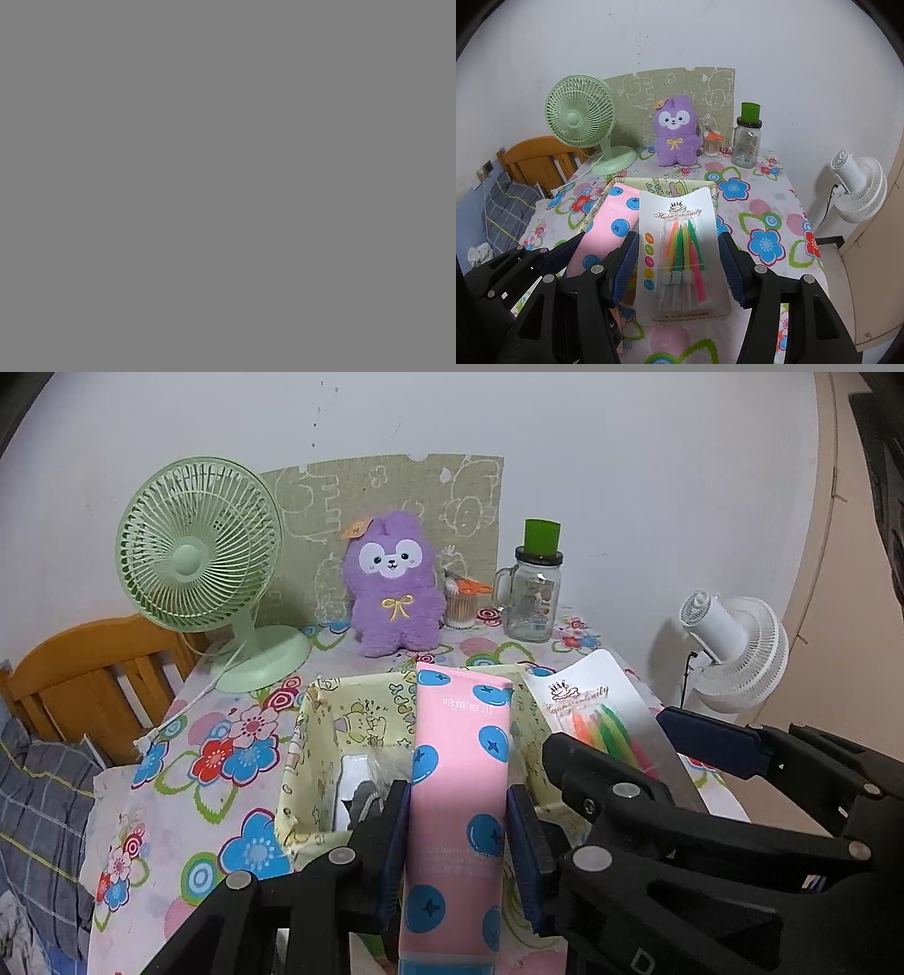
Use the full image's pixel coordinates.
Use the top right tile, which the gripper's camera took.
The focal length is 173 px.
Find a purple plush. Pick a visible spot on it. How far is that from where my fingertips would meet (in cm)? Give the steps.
Where the fingertips would meet: pixel (680, 239), depth ≈ 12.9 cm
Purple plush: pixel (675, 131), depth ≈ 46.8 cm
Ahead = object depth − fingertip depth = 46.8 − 12.9 = 33.9 cm
Right of the fingertips ≈ -0.8 cm
Down from the fingertips ≈ -20.7 cm
Distance = √(ahead² + right² + down²) = √(33.9² + (-0.8)² + (-20.7)²) = 39.7 cm
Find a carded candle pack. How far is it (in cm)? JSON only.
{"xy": [683, 247], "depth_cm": 12.5}
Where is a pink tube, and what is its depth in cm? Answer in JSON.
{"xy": [615, 221], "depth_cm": 13.7}
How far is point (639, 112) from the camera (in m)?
0.553
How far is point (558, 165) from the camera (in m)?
0.743
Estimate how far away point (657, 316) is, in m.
0.098
